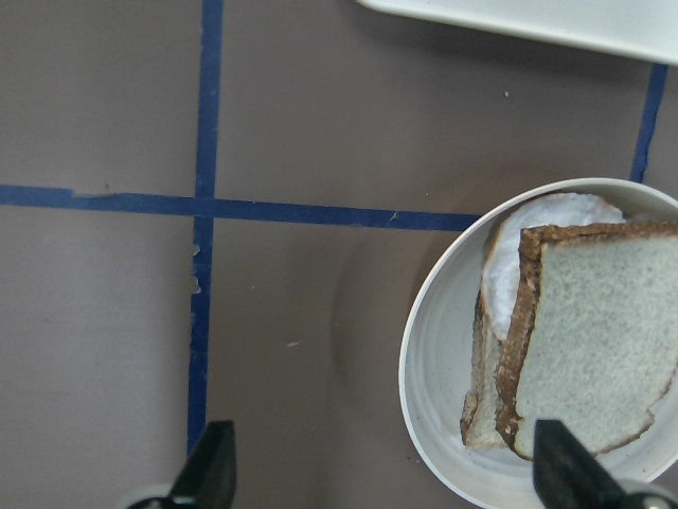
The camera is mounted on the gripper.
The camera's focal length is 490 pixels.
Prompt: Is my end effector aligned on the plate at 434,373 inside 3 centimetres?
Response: no

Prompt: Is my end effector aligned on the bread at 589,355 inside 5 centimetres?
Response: no

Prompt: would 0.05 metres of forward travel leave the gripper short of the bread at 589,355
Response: yes

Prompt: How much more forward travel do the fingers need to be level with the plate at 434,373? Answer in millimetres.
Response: The remaining forward travel before the fingers are even with the plate at 434,373 is 119 millimetres.

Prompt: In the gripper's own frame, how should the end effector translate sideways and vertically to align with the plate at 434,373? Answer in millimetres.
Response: To center the plate at 434,373 on the tool axis, the gripper moves 41 millimetres right and 23 millimetres down.

